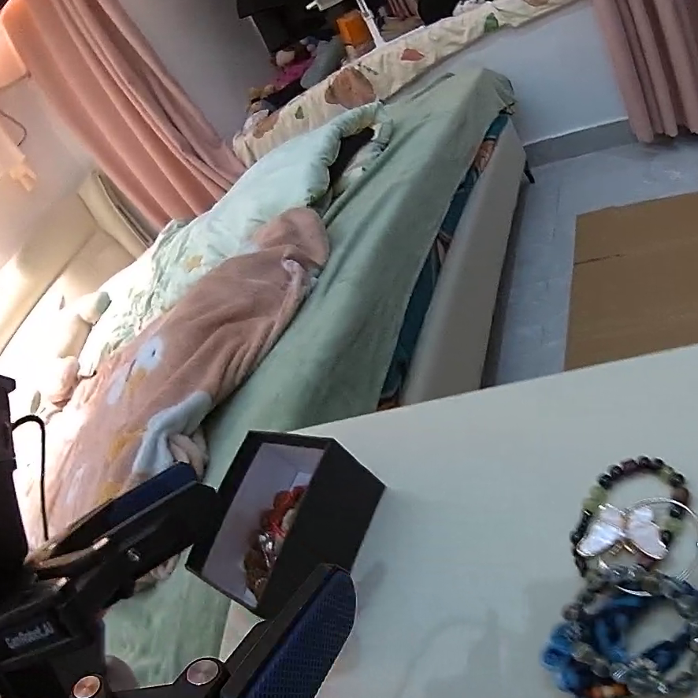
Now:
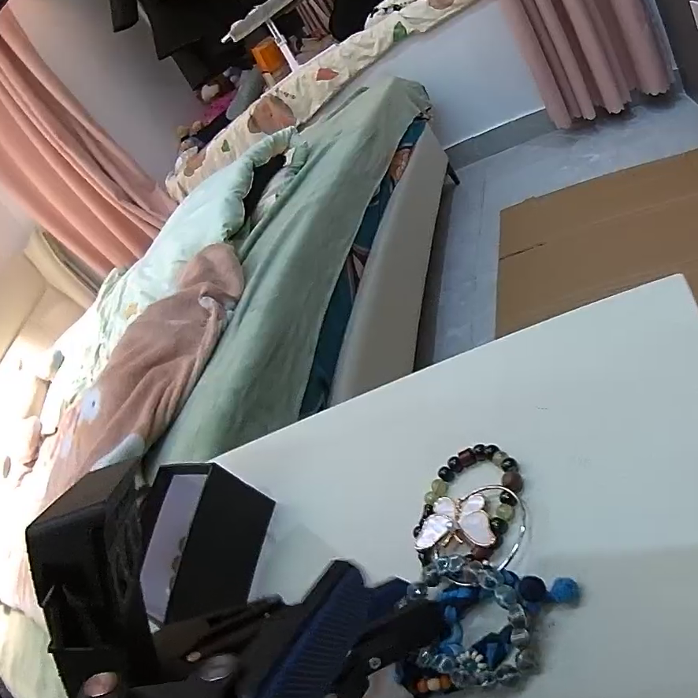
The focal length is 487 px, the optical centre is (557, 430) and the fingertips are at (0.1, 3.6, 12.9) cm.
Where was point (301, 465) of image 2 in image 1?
[416, 452]
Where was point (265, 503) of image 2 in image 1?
[375, 486]
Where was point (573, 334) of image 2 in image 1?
out of view
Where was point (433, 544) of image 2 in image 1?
[600, 552]
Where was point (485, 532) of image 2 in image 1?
[657, 543]
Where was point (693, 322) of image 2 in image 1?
out of view
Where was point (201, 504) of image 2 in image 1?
[314, 480]
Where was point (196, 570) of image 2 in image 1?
[298, 551]
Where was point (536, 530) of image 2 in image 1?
out of view
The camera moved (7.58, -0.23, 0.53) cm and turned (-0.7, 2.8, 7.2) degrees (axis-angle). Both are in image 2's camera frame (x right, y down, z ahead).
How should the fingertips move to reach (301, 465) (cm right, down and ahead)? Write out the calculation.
In image 1: (416, 452)
Lens distortion: too large to triangulate
Depth ~ 30.9 cm
Right of the camera ~ -18.1 cm
Down from the camera ~ 2.5 cm
From the fingertips = (right, down, depth) - fingertips = (-18.1, 2.5, 30.9) - (0.1, 3.6, 12.9) = (-18.2, -1.1, 18.0) cm
Would the fingertips close on that exact spot? no
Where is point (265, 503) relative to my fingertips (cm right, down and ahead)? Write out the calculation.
In image 1: (375, 486)
Lens distortion: too large to triangulate
Depth ~ 29.3 cm
Right of the camera ~ -20.4 cm
Down from the camera ~ 5.1 cm
From the fingertips = (right, down, depth) - fingertips = (-20.4, 5.1, 29.3) - (0.1, 3.6, 12.9) = (-20.5, 1.5, 16.4) cm
Would the fingertips close on that exact spot? no
